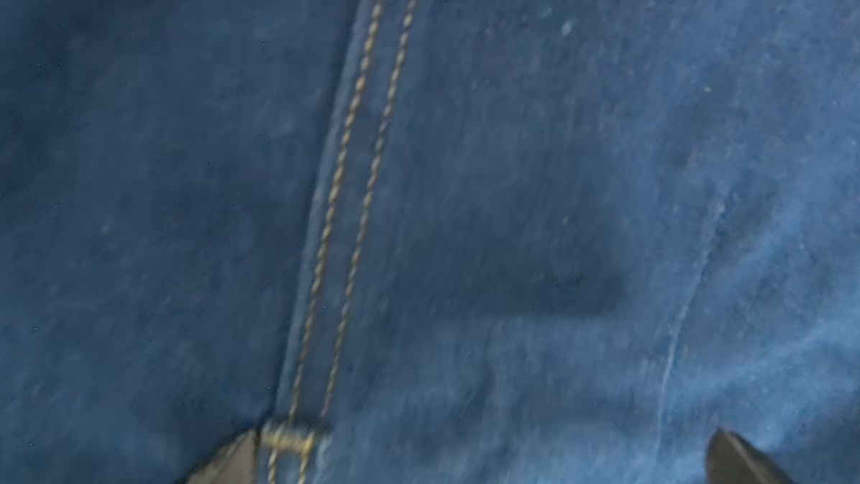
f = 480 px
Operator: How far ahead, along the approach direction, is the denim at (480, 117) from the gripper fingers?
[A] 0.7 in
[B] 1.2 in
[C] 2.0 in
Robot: [B] 1.2 in
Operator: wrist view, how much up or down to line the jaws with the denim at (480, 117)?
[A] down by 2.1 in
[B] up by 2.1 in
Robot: [B] up by 2.1 in
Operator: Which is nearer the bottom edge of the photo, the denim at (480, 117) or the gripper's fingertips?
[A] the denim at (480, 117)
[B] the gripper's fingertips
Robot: [B] the gripper's fingertips
